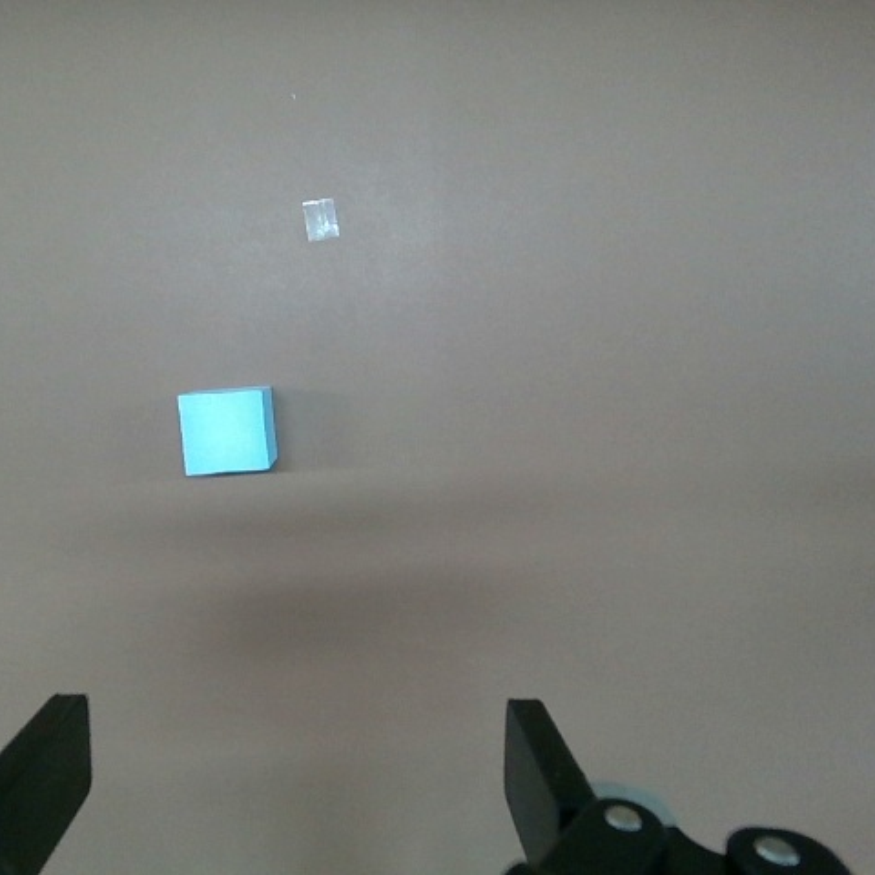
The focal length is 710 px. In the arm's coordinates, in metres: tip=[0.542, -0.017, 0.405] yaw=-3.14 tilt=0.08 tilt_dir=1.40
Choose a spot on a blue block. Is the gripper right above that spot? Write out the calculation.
Blue block: pixel (226, 423)
Where the gripper would land: (339, 436)
Offset right in the image ~ -0.085 m
Offset up in the image ~ 0.018 m
Image right, in the arm's axes = (cos(yaw), sin(yaw)) = (cos(-3.14), sin(-3.14)) = (-1.000, -0.002)
Image up, in the arm's axes = (-sin(yaw), cos(yaw)) = (0.002, -1.000)
Move = offset right * image right + offset up * image up = -0.085 * (-1.000, -0.002) + 0.018 * (0.002, -1.000) = (0.085, -0.018) m
Target = tip + move = (0.542, -0.017) + (0.085, -0.018) = (0.627, -0.035) m
Distance to move = sqrt(0.085**2 + (-0.018)**2) = 0.087 m
Lined up (within 0.02 m)? 0.087 >= 0.02, so no
